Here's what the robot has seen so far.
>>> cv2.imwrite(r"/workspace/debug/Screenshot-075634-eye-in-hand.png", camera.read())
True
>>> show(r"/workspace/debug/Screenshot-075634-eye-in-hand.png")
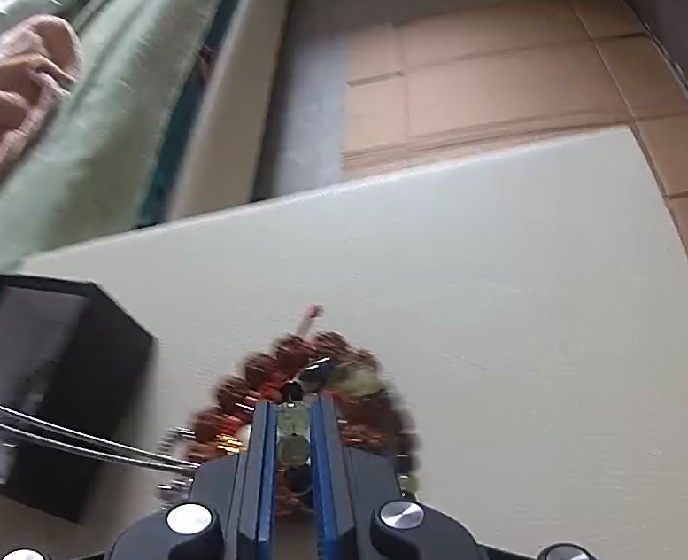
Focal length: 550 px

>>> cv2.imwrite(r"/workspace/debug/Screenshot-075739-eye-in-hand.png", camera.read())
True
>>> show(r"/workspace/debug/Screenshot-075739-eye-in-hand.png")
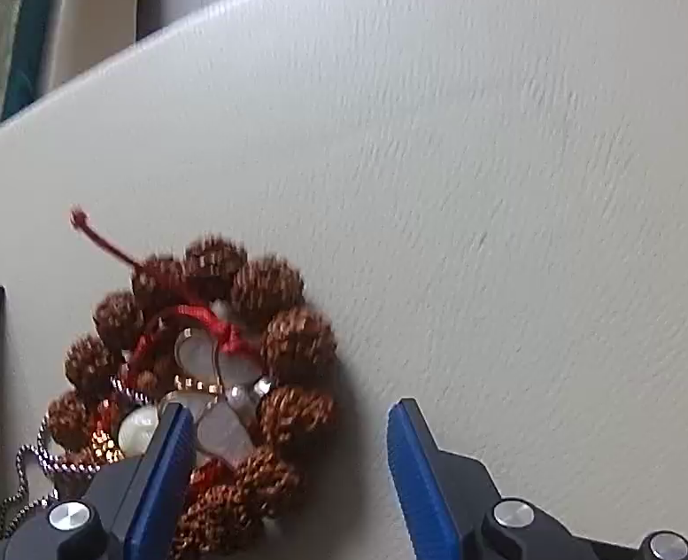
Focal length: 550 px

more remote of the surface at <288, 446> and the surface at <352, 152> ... The surface at <352, 152>
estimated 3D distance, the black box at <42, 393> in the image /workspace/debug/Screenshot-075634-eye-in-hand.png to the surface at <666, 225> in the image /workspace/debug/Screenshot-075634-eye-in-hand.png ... 30.6 cm
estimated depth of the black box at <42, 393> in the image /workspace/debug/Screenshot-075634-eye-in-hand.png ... 22.2 cm
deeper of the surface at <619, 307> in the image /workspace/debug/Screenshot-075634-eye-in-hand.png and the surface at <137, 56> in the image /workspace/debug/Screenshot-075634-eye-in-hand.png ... The surface at <137, 56> in the image /workspace/debug/Screenshot-075634-eye-in-hand.png
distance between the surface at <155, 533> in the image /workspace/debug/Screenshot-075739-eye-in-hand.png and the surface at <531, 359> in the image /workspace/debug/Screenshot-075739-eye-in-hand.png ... 9.2 cm
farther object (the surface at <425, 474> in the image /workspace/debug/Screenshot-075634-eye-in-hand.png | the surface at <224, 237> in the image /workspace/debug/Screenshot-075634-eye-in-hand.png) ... The surface at <224, 237> in the image /workspace/debug/Screenshot-075634-eye-in-hand.png
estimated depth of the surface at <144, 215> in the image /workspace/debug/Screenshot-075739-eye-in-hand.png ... 17.5 cm
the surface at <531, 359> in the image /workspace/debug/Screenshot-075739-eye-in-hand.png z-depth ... 12.6 cm
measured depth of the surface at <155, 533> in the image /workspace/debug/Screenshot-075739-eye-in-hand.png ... 7.9 cm
